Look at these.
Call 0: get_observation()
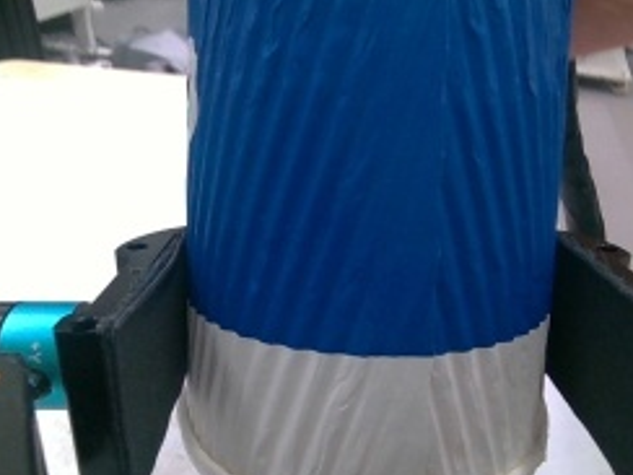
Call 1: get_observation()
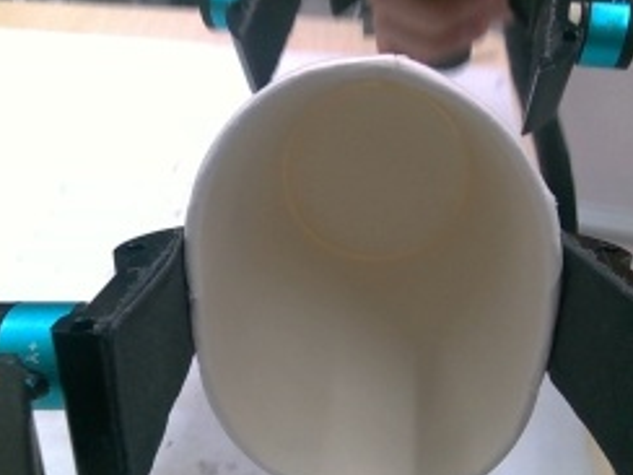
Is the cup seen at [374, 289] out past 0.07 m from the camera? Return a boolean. True
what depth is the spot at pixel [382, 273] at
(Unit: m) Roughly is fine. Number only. 0.14
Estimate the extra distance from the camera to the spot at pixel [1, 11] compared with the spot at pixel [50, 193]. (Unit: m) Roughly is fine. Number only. 0.20
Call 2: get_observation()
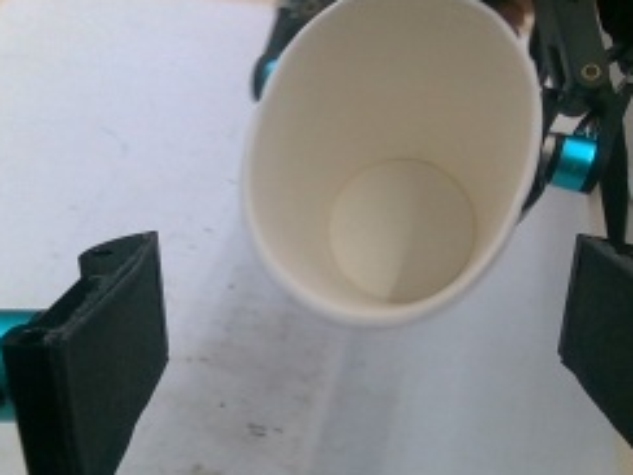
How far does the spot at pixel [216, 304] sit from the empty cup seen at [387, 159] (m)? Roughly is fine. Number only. 0.17
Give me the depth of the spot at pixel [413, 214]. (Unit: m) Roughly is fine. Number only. 0.16
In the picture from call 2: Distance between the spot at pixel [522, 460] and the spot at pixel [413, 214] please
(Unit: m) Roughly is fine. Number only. 0.15
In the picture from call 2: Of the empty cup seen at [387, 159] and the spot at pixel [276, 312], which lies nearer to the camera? empty cup seen at [387, 159]
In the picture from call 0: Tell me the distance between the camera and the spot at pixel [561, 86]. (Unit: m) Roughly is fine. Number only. 0.08
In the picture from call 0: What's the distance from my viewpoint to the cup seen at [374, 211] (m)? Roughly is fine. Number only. 0.07
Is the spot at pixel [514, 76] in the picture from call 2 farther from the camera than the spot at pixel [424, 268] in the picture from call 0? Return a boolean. True
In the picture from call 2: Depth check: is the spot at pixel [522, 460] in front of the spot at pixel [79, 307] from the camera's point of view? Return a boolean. False
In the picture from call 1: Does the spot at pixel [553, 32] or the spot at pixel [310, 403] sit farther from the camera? spot at pixel [553, 32]
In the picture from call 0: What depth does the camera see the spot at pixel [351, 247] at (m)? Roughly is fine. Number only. 0.07
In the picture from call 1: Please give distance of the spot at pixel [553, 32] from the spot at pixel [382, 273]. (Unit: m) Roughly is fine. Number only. 0.07
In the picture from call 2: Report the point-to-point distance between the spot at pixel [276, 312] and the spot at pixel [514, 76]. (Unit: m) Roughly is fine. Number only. 0.20
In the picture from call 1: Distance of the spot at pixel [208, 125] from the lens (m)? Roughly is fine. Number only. 0.42
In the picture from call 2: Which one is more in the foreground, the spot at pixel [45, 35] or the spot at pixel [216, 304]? spot at pixel [216, 304]
